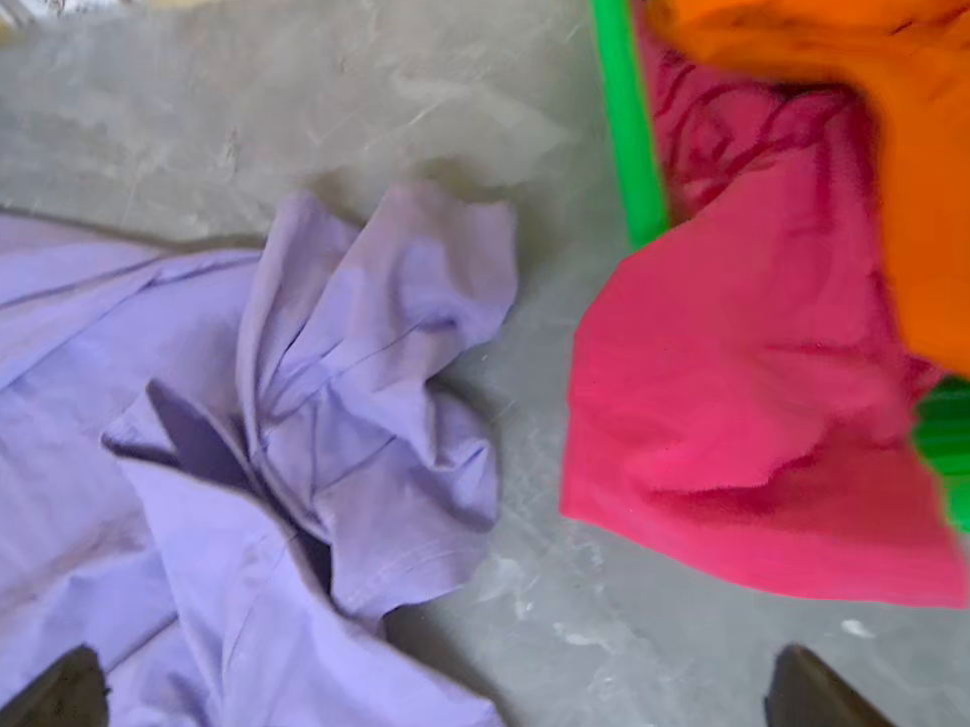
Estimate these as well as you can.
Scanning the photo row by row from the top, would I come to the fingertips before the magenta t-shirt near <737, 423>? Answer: no
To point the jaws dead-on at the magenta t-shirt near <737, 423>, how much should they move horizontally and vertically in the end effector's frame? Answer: 11.4 cm right / 5.4 cm down
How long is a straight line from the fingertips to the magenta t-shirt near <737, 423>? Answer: 18.2 cm
